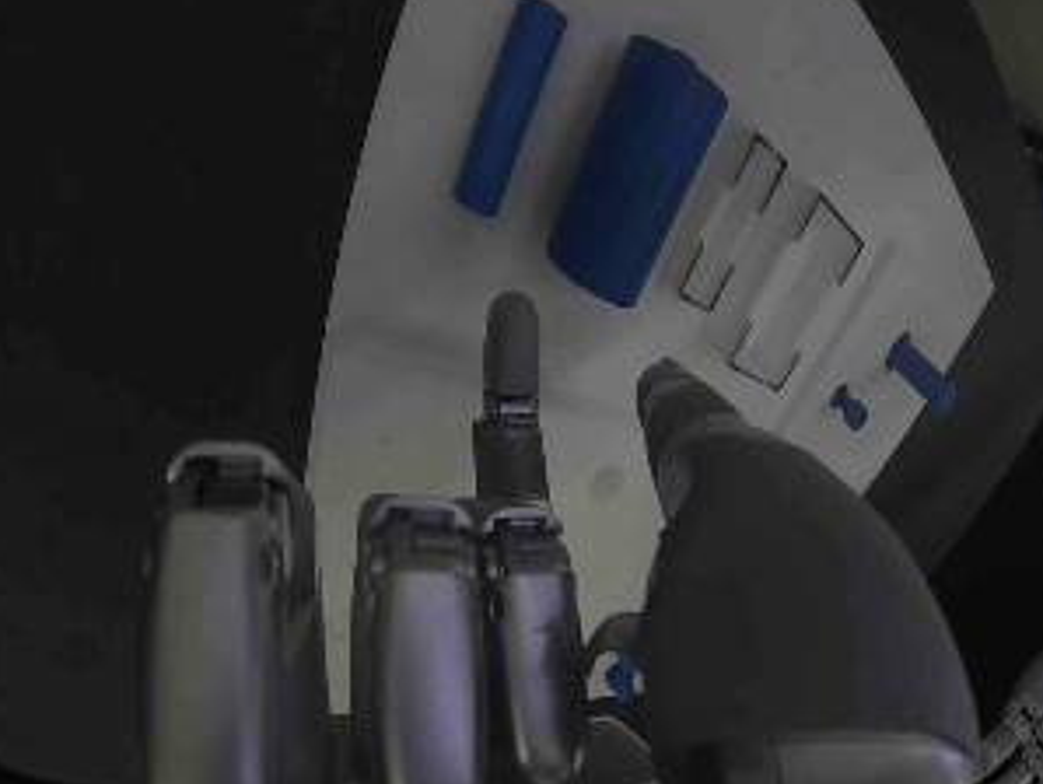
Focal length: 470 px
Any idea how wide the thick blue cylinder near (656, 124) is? Something like 3 cm.
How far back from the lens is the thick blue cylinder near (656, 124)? Roughly 11 cm from the viewpoint.
